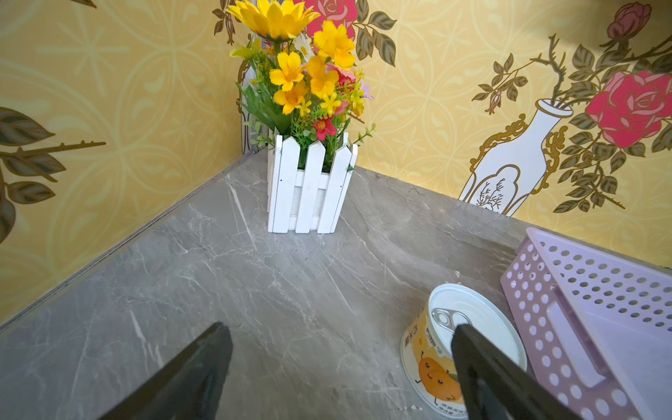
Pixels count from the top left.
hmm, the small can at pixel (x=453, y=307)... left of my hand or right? Right
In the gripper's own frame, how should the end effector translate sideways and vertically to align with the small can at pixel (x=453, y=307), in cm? Right 9.8cm / down 7.4cm
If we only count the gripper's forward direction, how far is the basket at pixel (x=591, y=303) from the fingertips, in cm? Approx. 15.9cm
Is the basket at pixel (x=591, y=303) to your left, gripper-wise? No
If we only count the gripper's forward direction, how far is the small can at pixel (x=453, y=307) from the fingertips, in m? Approx. 0.077m
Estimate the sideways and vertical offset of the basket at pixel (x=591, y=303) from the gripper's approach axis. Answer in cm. Right 33.9cm / down 16.4cm
